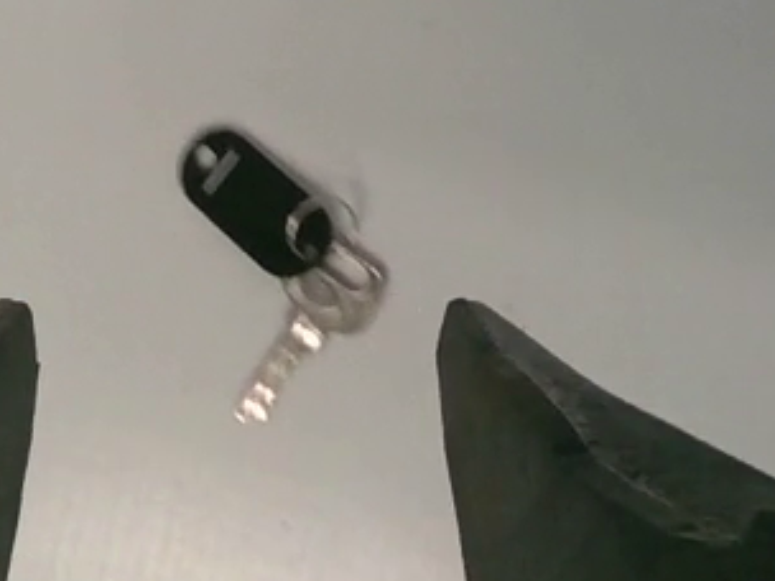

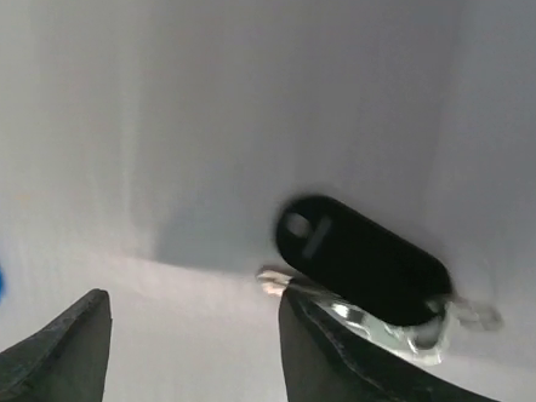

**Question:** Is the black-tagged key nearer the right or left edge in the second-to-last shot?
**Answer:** left

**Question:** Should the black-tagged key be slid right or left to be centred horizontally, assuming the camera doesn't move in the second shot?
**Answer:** left

